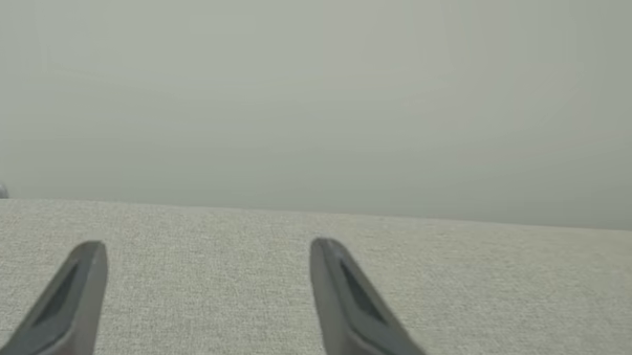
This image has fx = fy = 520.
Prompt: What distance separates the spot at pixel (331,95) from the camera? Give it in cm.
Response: 60.0 cm

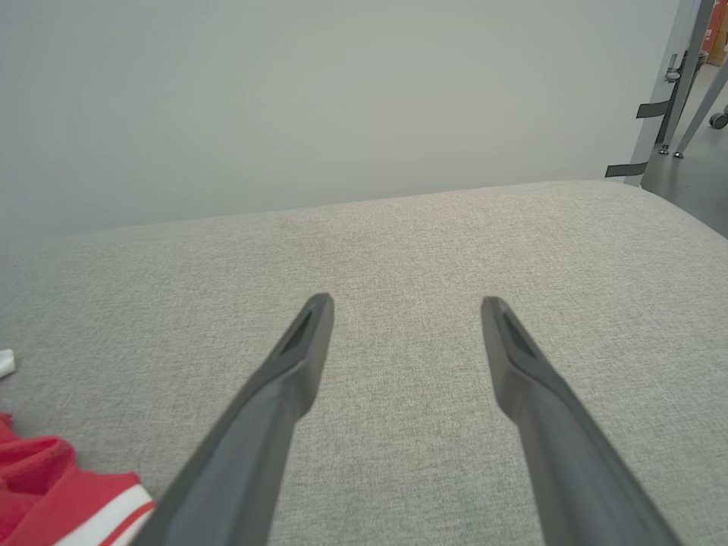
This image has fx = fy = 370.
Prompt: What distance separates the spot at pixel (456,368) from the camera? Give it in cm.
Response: 19.8 cm

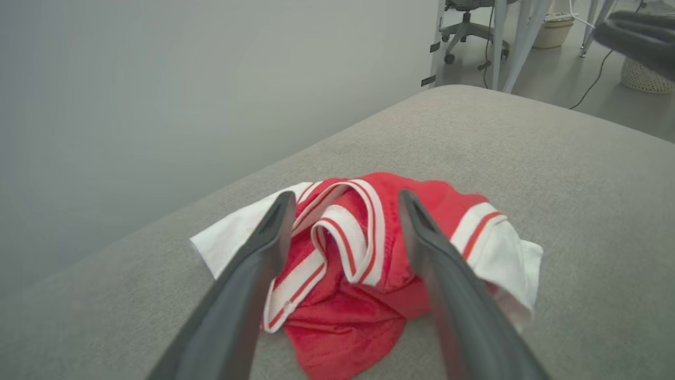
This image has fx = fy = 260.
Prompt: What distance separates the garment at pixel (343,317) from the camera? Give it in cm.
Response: 16.6 cm

